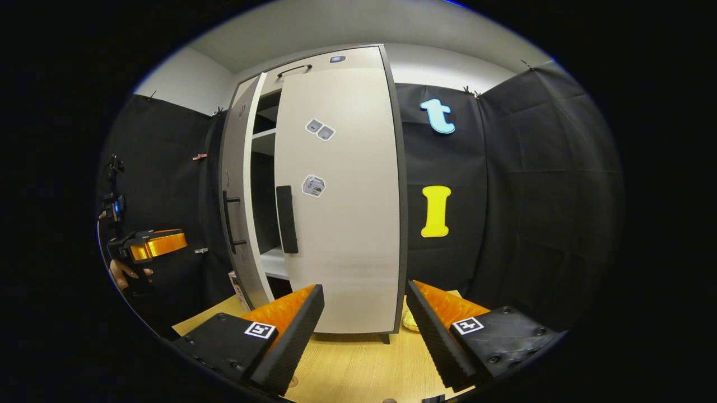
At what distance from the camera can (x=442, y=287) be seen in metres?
0.964

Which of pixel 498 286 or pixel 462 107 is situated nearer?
pixel 498 286

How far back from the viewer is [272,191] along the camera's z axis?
0.670 metres

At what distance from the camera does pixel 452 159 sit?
2.892 feet

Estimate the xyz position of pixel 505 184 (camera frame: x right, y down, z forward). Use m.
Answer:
(0.794, -0.133, 0.731)

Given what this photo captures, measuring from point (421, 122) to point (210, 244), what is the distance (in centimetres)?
140.3

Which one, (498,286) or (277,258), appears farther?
(498,286)

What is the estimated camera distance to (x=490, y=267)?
804 millimetres

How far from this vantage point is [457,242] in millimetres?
919

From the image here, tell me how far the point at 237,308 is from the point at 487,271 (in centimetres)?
140.7

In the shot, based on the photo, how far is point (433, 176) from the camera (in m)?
0.905

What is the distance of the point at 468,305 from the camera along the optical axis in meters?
0.083

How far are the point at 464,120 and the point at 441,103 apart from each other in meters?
0.184

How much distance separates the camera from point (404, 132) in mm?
904

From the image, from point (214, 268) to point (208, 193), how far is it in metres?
0.463

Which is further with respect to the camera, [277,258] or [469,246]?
[469,246]

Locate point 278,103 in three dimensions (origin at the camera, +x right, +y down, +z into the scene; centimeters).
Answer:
(-27.6, -39.3, 46.9)
